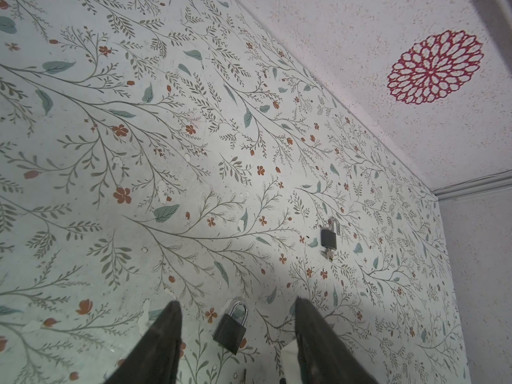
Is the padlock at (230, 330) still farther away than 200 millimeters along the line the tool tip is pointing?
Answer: no
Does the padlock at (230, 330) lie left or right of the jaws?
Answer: left
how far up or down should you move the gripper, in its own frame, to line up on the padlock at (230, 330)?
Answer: 165 millimeters down
